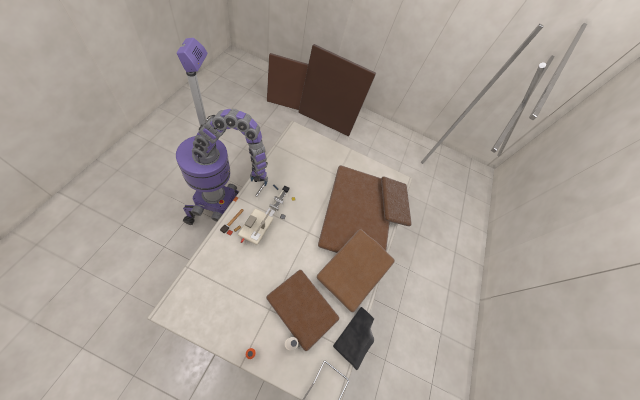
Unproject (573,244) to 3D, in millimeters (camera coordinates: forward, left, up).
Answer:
(2150, -1988, -349)

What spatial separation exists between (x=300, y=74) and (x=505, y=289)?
10.289 ft

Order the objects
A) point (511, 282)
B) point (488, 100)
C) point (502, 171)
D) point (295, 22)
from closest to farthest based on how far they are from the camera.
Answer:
point (511, 282) → point (488, 100) → point (295, 22) → point (502, 171)

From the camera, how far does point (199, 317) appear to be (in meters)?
1.667

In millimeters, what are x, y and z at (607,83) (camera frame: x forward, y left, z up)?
(2596, -2723, 1103)

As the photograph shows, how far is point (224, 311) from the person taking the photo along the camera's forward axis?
170.9cm

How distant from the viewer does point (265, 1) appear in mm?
3339

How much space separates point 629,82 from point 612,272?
69.43 inches

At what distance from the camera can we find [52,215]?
8.104 feet

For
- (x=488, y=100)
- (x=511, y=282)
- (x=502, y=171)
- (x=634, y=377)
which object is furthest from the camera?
(x=502, y=171)

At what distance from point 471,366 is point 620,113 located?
2545 millimetres

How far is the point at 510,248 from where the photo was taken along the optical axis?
9.190 ft

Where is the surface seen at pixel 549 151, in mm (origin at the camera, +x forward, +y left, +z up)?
(2927, -2451, 518)

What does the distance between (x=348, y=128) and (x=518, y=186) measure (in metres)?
2.096

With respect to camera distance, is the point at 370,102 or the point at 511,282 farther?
the point at 370,102

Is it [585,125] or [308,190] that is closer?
[308,190]

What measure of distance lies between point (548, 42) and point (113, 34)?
3.942m

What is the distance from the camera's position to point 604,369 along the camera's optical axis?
62.58 inches

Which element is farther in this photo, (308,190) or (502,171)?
(502,171)

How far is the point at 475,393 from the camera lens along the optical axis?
2374 millimetres

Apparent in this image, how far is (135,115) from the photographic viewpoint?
118.57 inches

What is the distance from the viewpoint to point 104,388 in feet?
6.517

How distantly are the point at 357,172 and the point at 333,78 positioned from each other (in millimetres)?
1371
